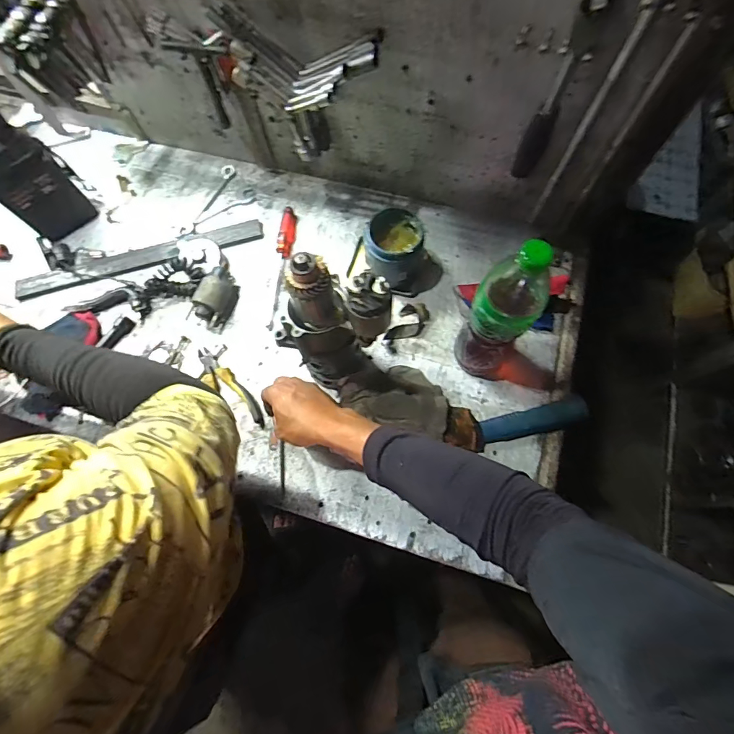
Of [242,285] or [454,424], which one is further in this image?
[242,285]

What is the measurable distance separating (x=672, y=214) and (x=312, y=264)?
1.42 metres

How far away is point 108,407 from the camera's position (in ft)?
1.44

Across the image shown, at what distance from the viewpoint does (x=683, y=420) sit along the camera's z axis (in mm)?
1421

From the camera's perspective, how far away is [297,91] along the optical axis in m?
0.56

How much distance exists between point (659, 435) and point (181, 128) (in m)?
1.70

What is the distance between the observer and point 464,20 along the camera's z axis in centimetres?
47.0

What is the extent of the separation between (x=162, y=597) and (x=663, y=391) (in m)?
1.71

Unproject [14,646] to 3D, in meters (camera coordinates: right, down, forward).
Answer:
(-0.180, 0.142, 0.207)

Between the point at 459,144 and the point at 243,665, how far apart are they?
56.85 inches

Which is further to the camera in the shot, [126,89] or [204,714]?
[126,89]

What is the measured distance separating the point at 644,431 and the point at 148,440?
1.64 m

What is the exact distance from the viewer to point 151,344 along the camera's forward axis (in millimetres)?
682

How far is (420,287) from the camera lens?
2.306ft

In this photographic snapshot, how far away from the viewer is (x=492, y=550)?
0.37 meters

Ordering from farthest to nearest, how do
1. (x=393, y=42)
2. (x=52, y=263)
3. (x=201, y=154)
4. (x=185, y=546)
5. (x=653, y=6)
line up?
(x=201, y=154), (x=52, y=263), (x=393, y=42), (x=653, y=6), (x=185, y=546)

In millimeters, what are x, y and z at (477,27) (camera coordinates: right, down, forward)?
(130, -397, 474)

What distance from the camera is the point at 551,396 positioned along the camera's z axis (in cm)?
62.5

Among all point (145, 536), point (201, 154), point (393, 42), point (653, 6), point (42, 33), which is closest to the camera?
point (145, 536)

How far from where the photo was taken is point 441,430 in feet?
1.85

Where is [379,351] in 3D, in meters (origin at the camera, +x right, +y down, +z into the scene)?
(0.020, -0.025, 0.656)

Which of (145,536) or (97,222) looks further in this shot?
(97,222)

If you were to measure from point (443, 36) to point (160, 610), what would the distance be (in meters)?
0.65
